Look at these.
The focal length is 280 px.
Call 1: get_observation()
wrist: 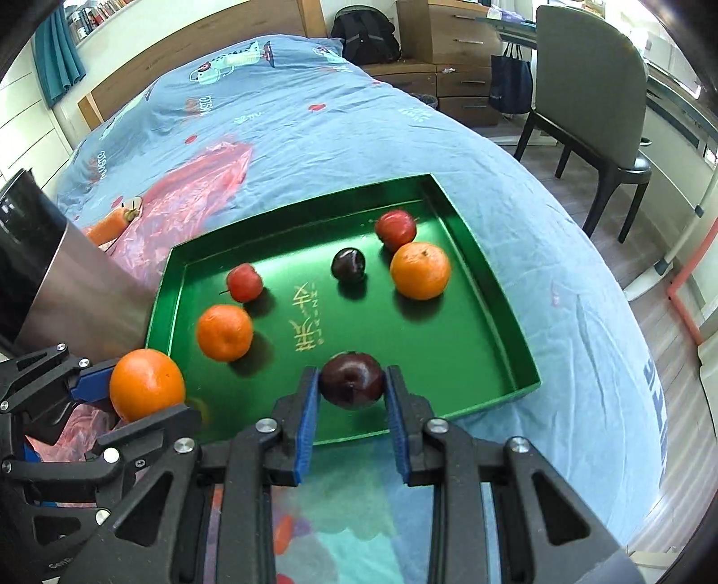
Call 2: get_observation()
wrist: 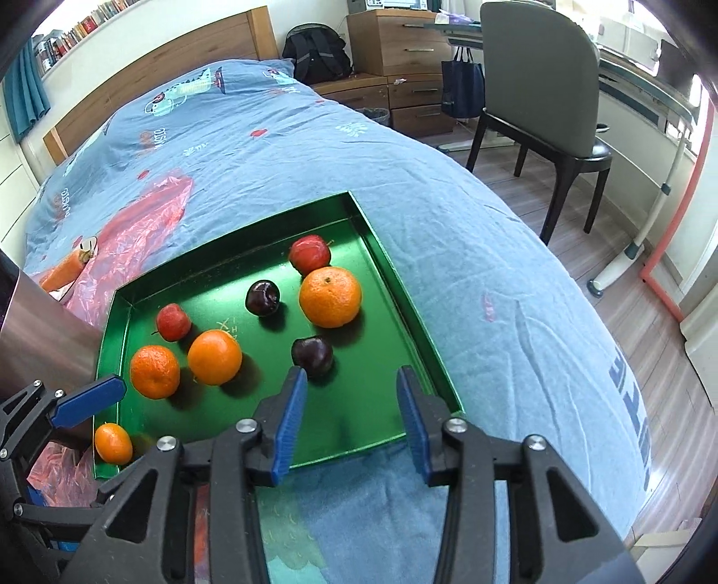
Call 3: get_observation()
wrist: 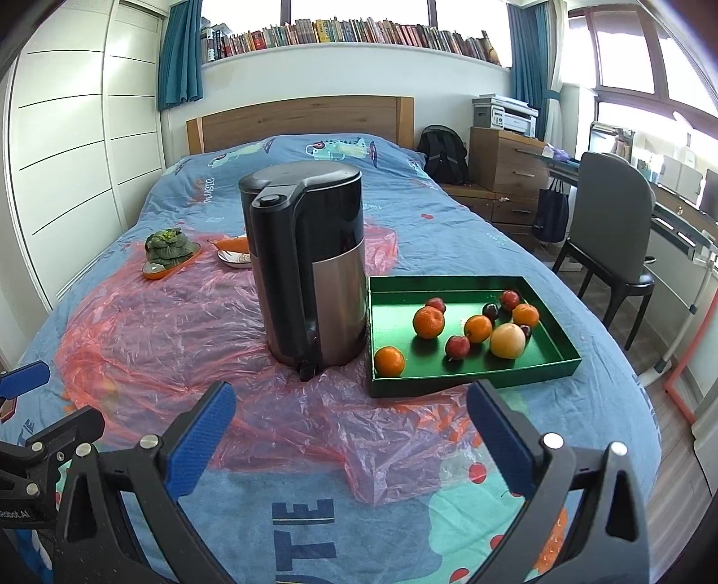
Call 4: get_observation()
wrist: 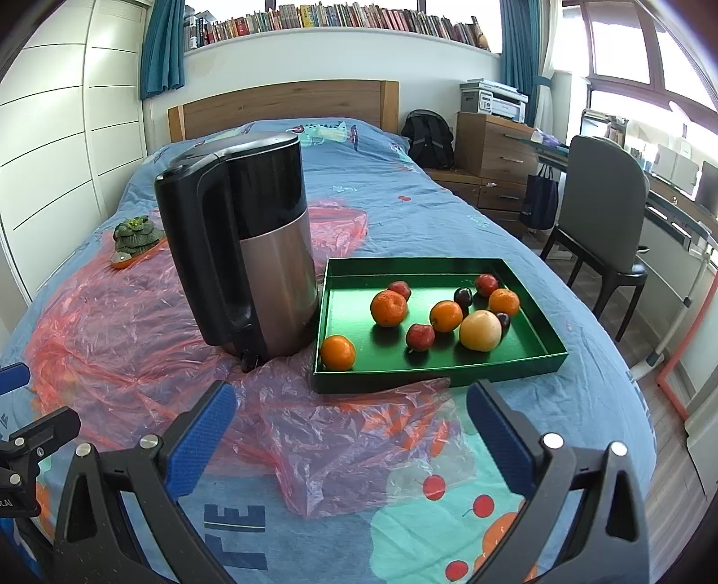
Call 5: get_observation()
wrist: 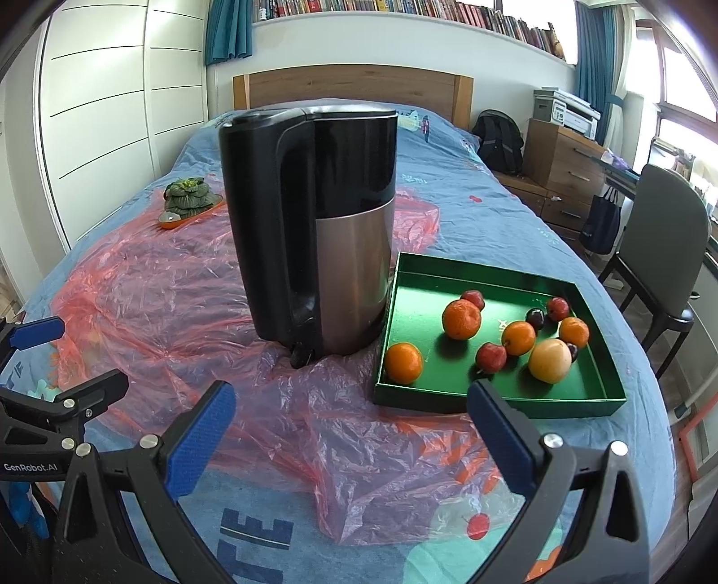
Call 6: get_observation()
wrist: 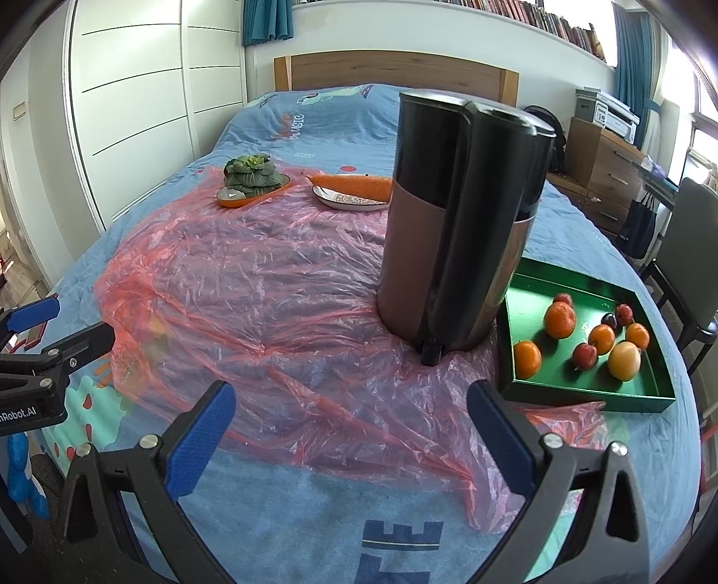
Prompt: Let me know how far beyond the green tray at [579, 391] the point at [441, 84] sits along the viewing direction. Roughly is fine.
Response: About 1.03m.

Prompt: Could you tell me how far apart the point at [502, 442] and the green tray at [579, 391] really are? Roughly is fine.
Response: Roughly 0.21m.

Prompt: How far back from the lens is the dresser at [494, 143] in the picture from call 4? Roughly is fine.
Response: Looks like 1.33m.

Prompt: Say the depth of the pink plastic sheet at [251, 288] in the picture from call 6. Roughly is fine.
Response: Roughly 0.33m.

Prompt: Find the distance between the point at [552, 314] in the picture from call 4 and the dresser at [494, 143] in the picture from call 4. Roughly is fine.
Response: It's about 1.52m.

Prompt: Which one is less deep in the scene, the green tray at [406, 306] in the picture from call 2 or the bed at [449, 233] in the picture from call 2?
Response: The green tray is nearer.

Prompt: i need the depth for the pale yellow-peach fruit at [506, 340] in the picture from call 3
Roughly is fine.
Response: About 0.32m from the camera.

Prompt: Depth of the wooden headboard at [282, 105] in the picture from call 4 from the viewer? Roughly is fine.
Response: 1.39m or so.

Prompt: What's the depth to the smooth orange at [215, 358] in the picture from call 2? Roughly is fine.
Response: The camera is 0.17m from the smooth orange at [215, 358] in the picture from call 2.

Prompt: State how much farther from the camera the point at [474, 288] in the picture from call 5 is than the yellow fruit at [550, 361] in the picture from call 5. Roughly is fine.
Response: About 0.14m further away.

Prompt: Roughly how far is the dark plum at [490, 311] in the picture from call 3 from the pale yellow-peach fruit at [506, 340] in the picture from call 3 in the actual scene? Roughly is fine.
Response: I get 0.08m.

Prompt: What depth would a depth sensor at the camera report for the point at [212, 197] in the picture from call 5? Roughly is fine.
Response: That's 0.56m.

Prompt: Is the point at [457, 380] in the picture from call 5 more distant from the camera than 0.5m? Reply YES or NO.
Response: NO.

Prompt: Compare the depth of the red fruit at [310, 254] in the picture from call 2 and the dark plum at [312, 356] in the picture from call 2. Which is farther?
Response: The red fruit is further.

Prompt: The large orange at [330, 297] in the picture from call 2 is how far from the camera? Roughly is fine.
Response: The depth is 0.18m.

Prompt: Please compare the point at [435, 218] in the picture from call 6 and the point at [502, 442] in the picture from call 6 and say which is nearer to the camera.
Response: Should be the point at [502, 442] in the picture from call 6.

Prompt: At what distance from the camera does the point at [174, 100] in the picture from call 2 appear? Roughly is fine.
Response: The point at [174, 100] in the picture from call 2 sits about 0.73m away.

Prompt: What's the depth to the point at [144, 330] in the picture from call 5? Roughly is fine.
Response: I'd say 0.29m.

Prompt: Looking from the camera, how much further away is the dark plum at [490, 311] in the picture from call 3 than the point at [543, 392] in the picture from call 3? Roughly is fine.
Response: Something like 0.11m.

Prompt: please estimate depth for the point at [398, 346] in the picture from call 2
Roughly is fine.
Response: The camera is 0.19m from the point at [398, 346] in the picture from call 2.

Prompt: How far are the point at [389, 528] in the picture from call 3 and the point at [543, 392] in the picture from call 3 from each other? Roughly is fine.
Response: 0.25m or so.

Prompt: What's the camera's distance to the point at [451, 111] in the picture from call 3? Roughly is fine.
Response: Roughly 1.52m.

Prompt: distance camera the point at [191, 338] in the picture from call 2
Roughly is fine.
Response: It's 0.22m away.

